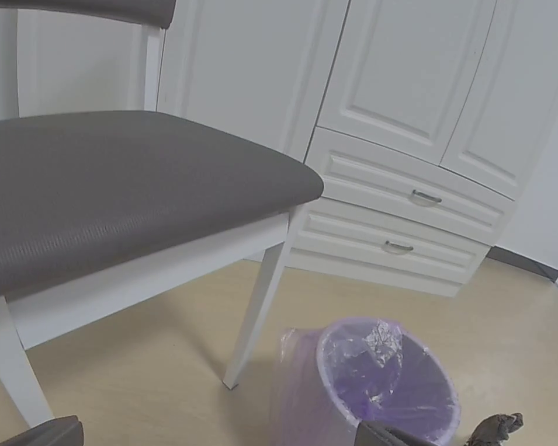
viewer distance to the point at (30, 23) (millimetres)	529
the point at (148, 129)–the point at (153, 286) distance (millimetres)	224
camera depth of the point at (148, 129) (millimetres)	359
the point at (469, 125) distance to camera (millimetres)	840
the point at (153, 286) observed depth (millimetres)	230
